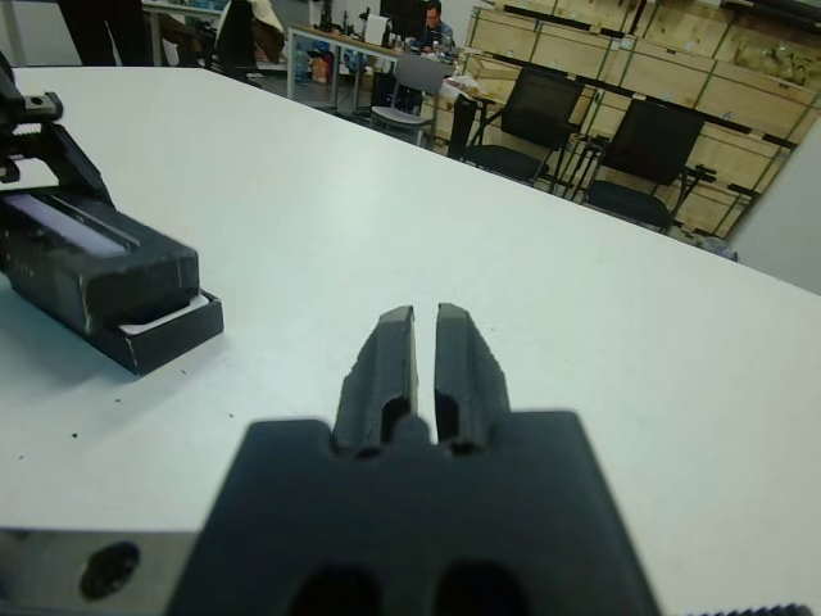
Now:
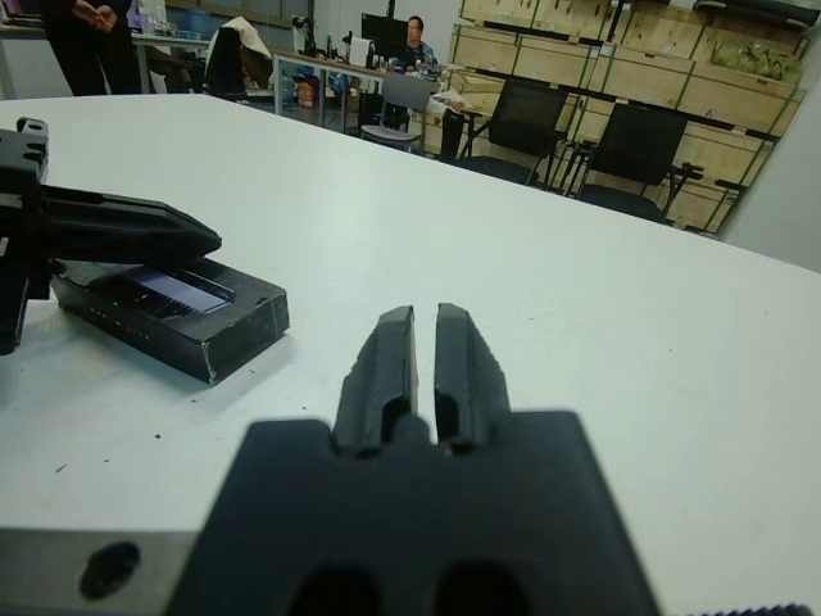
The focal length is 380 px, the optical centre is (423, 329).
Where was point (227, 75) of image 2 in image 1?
[238, 47]
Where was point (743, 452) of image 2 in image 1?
[681, 480]
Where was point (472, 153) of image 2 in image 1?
[483, 141]
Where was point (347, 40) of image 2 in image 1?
[363, 17]
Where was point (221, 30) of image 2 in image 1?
[233, 1]
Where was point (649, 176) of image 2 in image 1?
[661, 176]
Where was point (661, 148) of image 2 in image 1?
[675, 147]
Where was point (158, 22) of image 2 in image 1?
out of view
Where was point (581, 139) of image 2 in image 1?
[595, 133]
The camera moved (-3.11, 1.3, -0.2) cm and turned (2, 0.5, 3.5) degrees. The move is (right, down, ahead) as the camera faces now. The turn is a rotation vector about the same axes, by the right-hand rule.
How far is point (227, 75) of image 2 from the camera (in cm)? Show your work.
Same point in image 1: (238, 47)
Lens distortion: small
Without the rotation = (238, 47) rotated by (-2, -0.5, -3.5) degrees = (222, 77)
Shift in x = 222 - 227 = -5 px, too small to triangulate
Estimated depth ~ 208.0 cm
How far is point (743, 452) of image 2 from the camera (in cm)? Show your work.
Same point in image 1: (681, 480)
Lens distortion: small
Without the rotation = (681, 480) rotated by (-2, -0.5, -3.5) degrees = (689, 478)
Shift in x = 689 - 743 = -54 px
Pixels from centre = 689 - 423 = 266 px
Depth = (focal length * move right - pixels from centre * move ahead) / shift = (380 * (-3.11) - 266 * (-0.2)) / (-54) = (-1181.8 - (-53.2)) / (-54) = -1128.6 / (-54) = 20.9 cm
